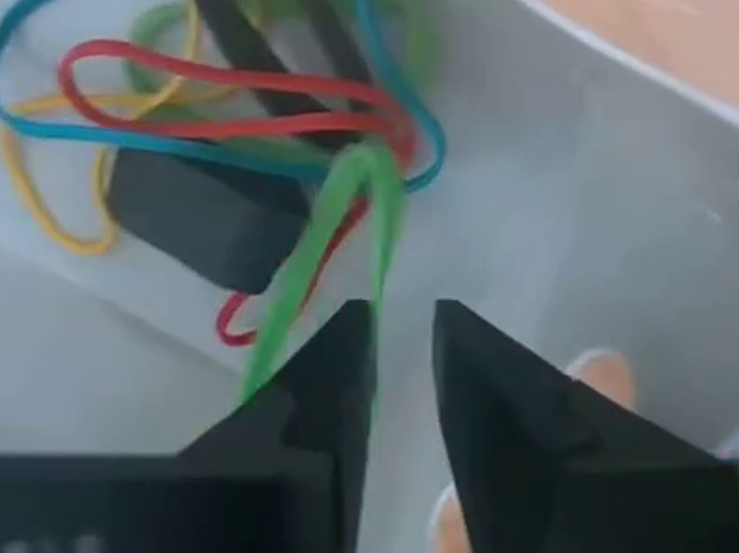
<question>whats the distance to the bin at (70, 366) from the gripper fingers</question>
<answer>The gap is 8.8 centimeters.</answer>
